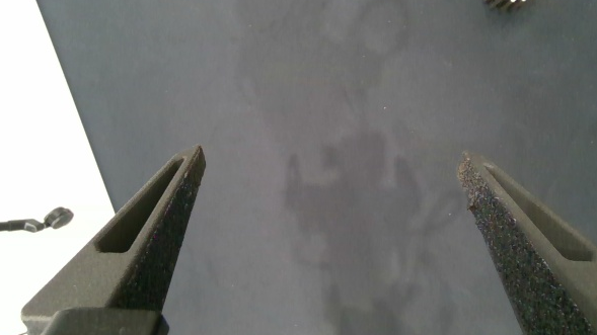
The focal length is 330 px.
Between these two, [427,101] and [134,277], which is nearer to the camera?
[134,277]

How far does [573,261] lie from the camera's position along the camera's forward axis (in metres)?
0.077

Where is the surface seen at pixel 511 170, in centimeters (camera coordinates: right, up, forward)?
(20.2, -0.3, 30.6)

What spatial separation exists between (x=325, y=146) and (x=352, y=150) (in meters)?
0.026

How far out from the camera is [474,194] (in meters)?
0.112

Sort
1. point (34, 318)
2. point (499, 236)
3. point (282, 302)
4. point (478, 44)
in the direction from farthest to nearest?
point (282, 302) → point (478, 44) → point (499, 236) → point (34, 318)

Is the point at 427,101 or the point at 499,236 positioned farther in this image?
the point at 427,101

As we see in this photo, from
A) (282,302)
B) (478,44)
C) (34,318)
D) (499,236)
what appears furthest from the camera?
(282,302)

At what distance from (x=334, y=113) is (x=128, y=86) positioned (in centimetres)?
20.7

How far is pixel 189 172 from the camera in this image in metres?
0.108

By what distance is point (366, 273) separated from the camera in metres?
0.331

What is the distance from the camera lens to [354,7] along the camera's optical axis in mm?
311

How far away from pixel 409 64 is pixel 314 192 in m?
0.152

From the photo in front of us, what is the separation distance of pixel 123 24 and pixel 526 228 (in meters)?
0.365

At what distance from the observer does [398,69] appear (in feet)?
1.005

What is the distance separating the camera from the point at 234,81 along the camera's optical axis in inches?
12.55

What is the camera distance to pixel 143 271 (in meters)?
0.077

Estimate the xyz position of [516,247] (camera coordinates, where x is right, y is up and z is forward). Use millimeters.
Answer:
(60, -22, 88)

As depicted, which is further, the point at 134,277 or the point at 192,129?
the point at 192,129

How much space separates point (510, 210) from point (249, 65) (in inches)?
10.71

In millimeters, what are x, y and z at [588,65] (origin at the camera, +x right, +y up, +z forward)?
(259, 92, 287)

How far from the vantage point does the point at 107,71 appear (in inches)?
12.96

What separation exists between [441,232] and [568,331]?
0.864 ft
